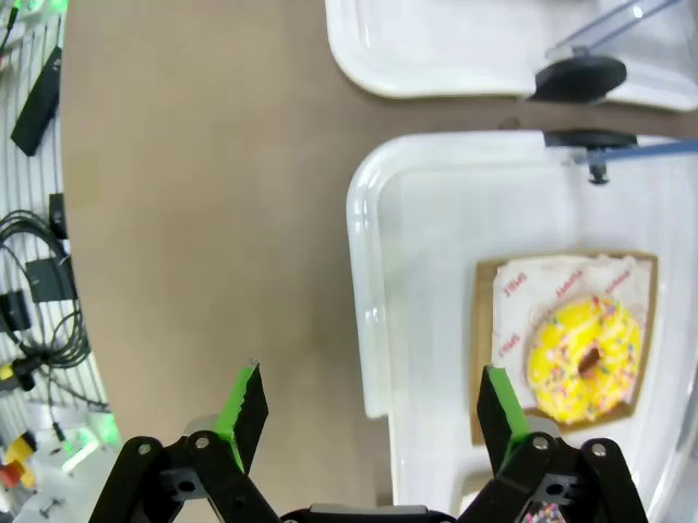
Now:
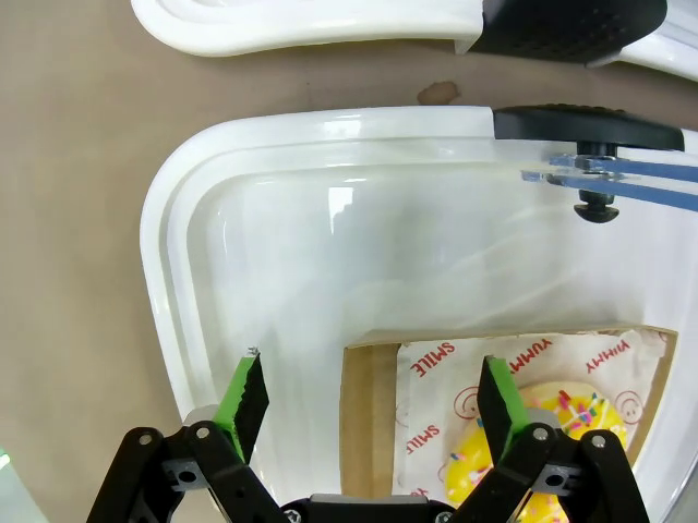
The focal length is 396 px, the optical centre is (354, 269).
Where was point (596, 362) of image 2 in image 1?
[611, 287]
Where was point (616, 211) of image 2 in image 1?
[608, 180]
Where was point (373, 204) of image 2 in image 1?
[478, 188]
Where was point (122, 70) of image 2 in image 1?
[305, 99]
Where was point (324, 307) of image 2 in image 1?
[450, 252]
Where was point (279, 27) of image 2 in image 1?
[428, 85]
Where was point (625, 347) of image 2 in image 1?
[627, 274]
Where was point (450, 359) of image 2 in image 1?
[524, 284]
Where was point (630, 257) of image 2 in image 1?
[625, 218]
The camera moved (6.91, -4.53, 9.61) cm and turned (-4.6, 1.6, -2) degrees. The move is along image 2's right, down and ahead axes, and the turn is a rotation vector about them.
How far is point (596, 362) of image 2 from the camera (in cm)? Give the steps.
Same point in image 1: (611, 287)
Lens distortion: too large to triangulate
Depth by eye ≈ 16.0 cm
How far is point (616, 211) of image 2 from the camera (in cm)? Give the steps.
Same point in image 1: (608, 180)
Lens distortion: too large to triangulate
Depth by eye ≈ 10.2 cm
